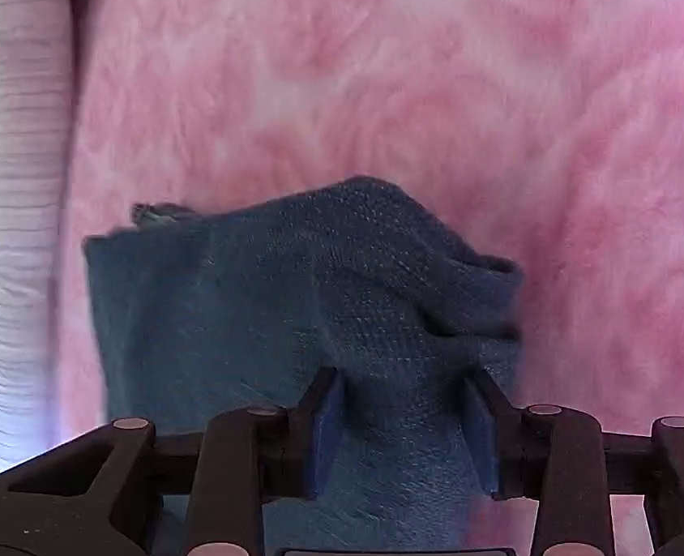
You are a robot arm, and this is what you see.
Distance of the point at 592,300 relative to the point at 233,458? I need it in millimetres. Format: JSON
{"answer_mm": 87}
Out of the point at 173,488 and the point at 592,300, which is closer in? Format: JSON
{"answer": "point at 173,488"}
please estimate depth for the point at 464,12
I need it in millimetres. Format: JSON
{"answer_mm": 158}
Check which of the point at 596,139 and the point at 245,438 is farther from the camera. Format: JSON
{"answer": "point at 596,139"}
Report the depth value at the point at 212,207. I need it in millimetres. Format: JSON
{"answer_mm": 285}
How far does the point at 596,139 sit from the point at 212,207? I need it in millimetres. Format: JSON
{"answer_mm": 199}
Give an estimate of the distance between the point at 173,488 and the point at 245,438. I need it in millimetres. Format: JSON
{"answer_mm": 15}
Estimate the camera's range to the point at 233,458. I need it in millimetres. Format: JSON
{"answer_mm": 83}
